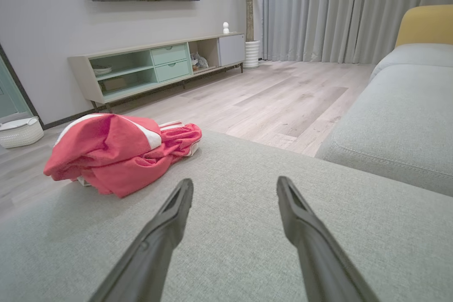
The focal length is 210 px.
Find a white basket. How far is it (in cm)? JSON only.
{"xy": [17, 131], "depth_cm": 151.6}
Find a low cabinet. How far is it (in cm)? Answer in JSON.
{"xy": [160, 67], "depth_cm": 202.8}
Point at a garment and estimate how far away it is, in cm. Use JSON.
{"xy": [118, 151], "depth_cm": 29.9}
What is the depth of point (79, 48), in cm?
176.1
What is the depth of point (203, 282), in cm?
21.0
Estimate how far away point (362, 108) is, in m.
0.651
